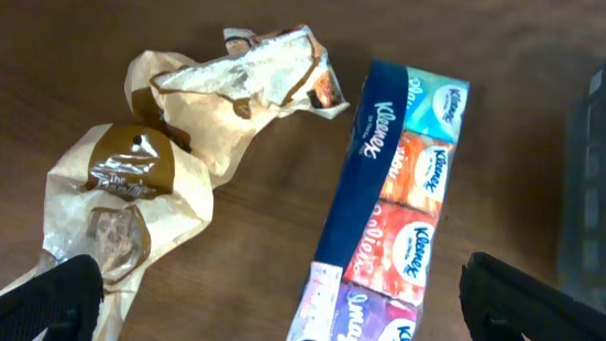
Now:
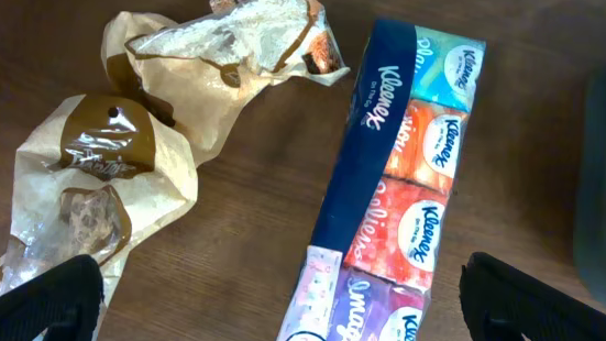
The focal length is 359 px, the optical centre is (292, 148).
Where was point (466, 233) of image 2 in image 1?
[456, 255]
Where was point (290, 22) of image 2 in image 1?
[297, 63]
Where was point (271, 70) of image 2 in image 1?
[278, 104]
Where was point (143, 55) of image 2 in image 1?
[166, 90]
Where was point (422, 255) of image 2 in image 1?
[415, 271]
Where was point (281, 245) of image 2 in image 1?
[285, 265]
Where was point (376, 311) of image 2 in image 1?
[373, 322]
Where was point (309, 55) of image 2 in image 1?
[313, 92]
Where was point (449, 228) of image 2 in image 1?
[439, 249]
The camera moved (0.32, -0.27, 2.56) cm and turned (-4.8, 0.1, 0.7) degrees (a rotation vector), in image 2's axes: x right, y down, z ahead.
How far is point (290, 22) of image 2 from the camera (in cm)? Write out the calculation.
Same point in image 1: (297, 63)
Lens distortion: small
Corrected for the turn = (297, 63) rotated by (4.8, -0.1, -0.7) degrees = (295, 30)
Parallax in y = 30 - 22 = 8 px, too small to triangulate
Estimated depth ≈ 23.1 cm
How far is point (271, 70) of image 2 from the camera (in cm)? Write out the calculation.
Same point in image 1: (278, 104)
Lens distortion: small
Corrected for the turn = (278, 104) rotated by (4.8, -0.1, -0.7) degrees = (276, 73)
Parallax in x = 276 - 271 = 5 px, too small to triangulate
Estimated depth ≈ 25.3 cm
